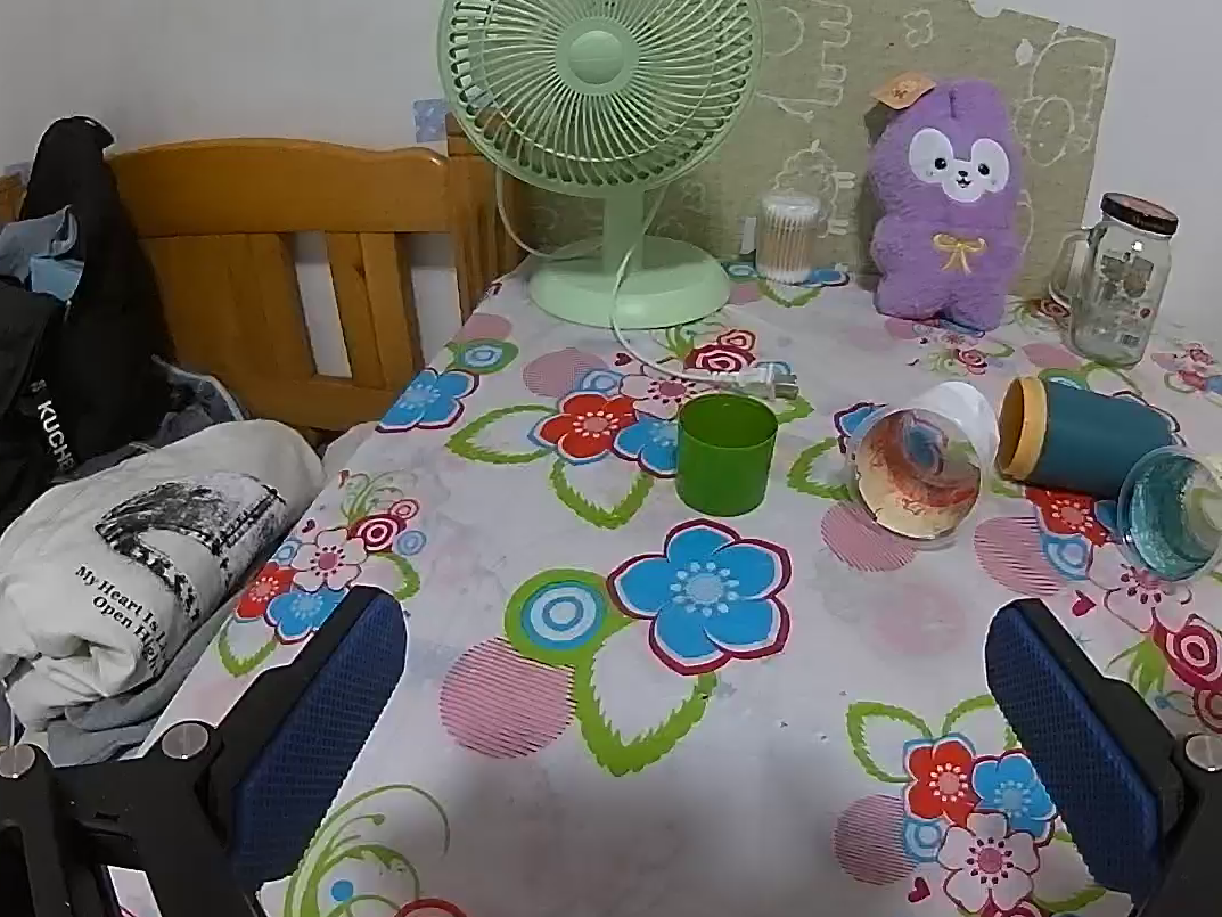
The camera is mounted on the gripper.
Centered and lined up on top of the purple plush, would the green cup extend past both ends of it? No
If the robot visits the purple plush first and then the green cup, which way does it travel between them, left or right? Left
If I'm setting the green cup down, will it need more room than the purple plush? No
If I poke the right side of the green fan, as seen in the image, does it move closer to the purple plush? No
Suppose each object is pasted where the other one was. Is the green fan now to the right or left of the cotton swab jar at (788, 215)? Right
